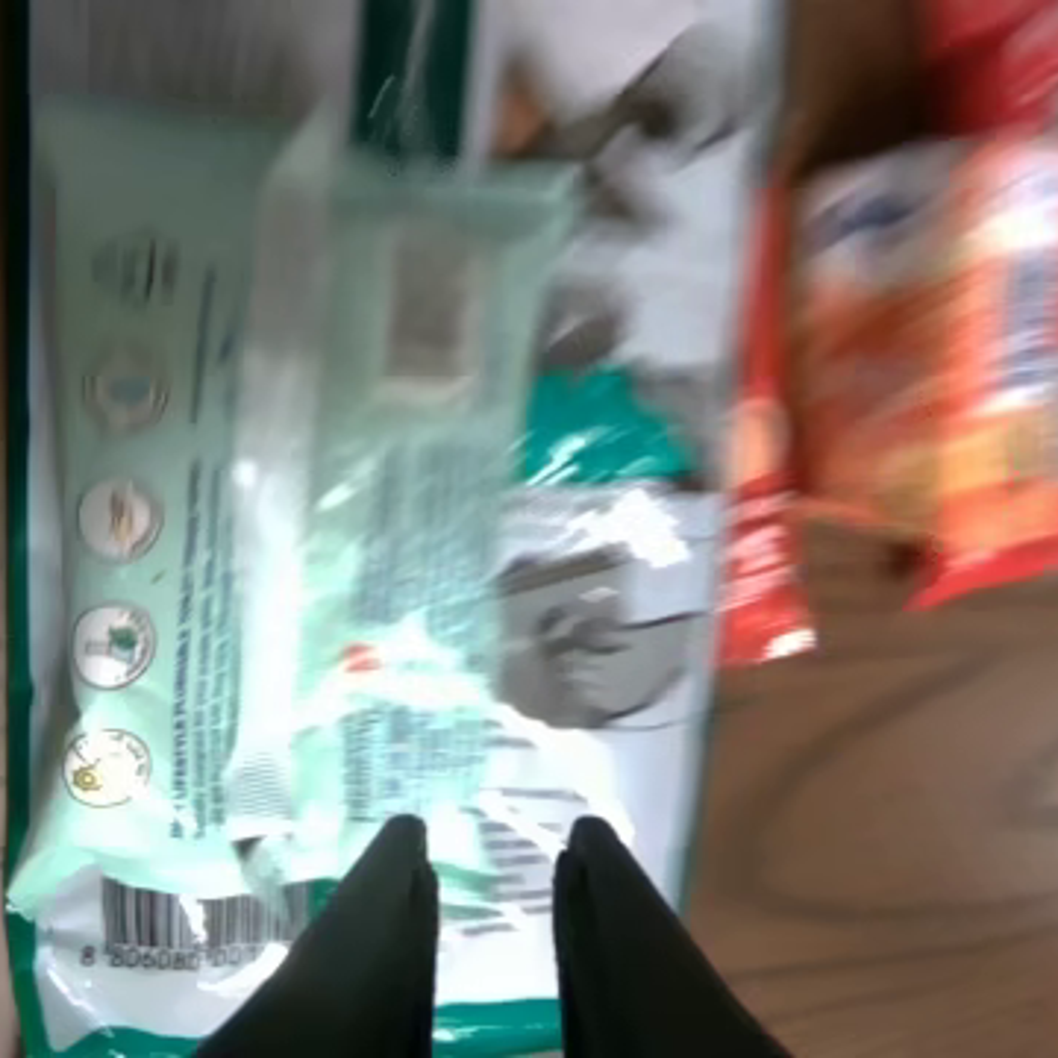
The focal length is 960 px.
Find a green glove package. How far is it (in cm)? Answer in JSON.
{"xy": [365, 586], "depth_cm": 15.4}
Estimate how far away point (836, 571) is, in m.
0.23
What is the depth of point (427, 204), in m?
0.16
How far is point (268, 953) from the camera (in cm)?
17.9
